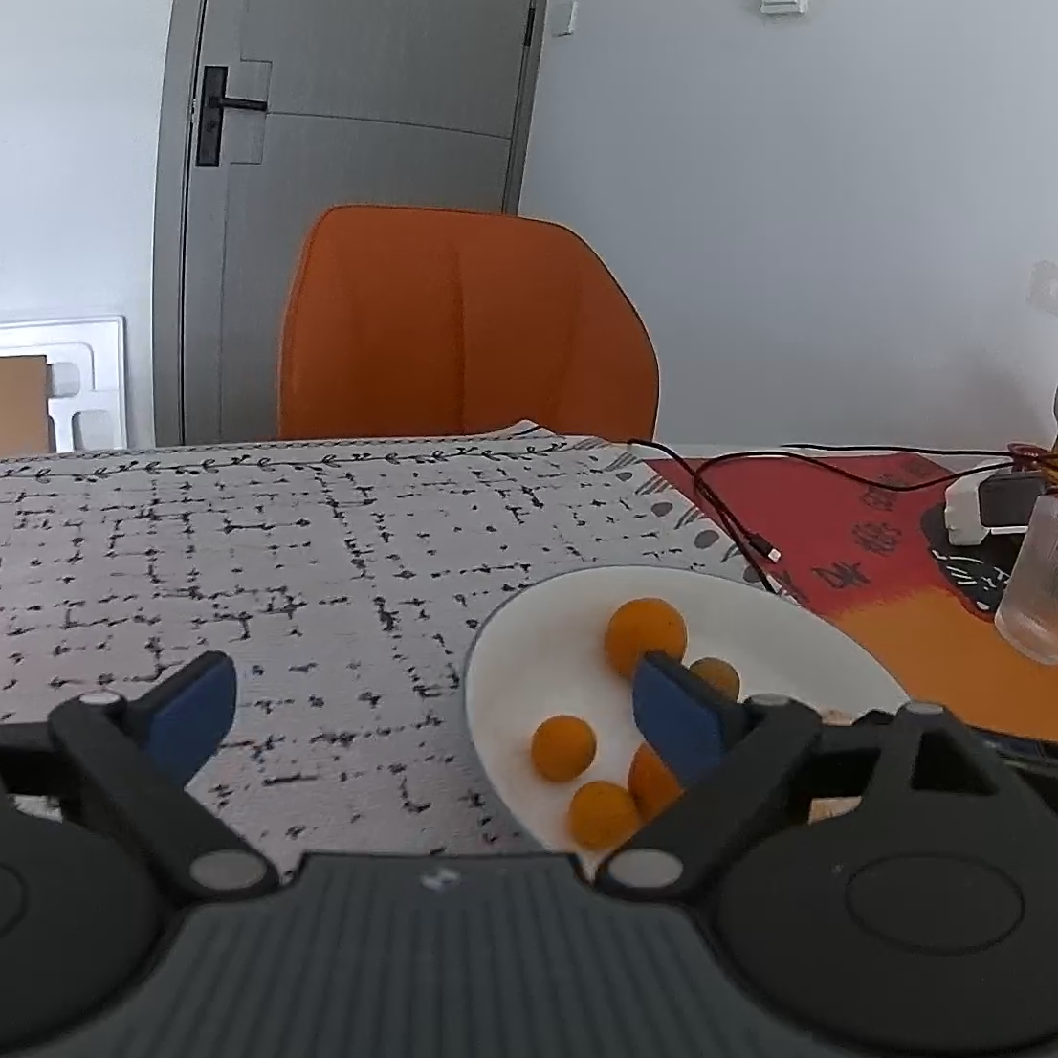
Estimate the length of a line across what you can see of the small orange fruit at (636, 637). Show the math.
Real span ≈ 3.8 cm
Edges: (604, 652), (681, 617)
Span in the image = √((681 - 604)² + (652 - 617)²) = 85 px
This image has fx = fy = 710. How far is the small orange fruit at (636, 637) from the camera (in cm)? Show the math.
Distance from the camera = focal length × real span / span in the image = 710 × 3.8 / 85 = 31.7 cm
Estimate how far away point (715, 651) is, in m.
0.32
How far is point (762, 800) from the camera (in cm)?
7.0
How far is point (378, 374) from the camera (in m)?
0.74
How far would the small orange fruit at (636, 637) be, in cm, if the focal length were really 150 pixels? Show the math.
Distance from the camera = focal length × real span / span in the image = 150 × 3.8 / 85 = 6.7 cm
